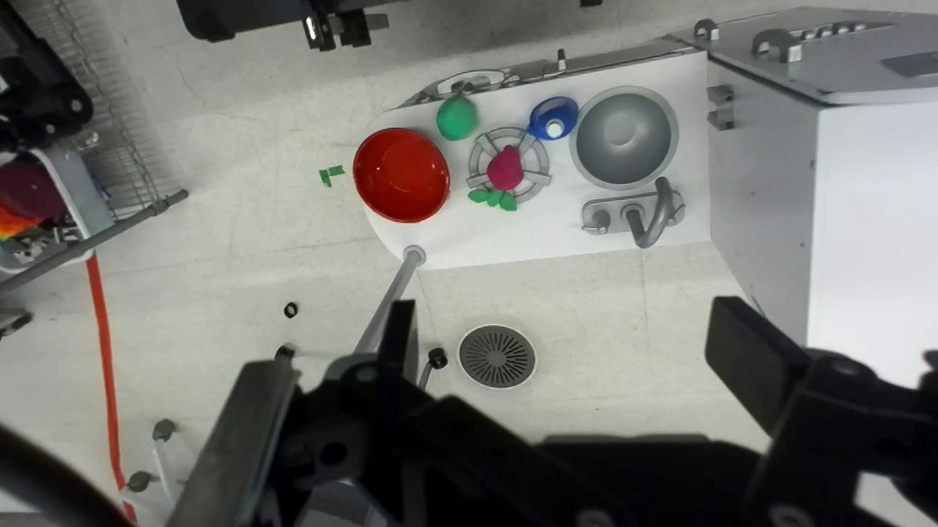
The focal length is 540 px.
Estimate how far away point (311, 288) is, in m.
1.654
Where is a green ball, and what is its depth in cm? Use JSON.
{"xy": [457, 116], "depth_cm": 81.7}
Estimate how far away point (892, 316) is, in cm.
46.5
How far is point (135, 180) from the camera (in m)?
1.515
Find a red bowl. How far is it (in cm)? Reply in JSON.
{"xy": [399, 170], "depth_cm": 90.7}
